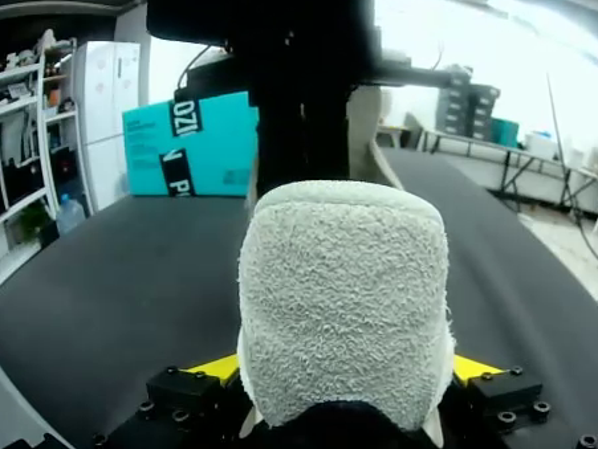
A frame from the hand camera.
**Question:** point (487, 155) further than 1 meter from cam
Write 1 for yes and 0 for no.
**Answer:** 1

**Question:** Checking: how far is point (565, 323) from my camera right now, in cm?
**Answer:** Approximately 14.1 centimeters

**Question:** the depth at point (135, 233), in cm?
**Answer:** Approximately 31.4 centimeters

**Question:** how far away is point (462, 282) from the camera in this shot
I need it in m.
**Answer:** Approximately 0.208 meters

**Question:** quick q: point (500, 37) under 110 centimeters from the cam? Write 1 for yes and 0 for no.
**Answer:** 0

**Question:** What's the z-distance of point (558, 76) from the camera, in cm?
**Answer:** Approximately 190.2 centimeters

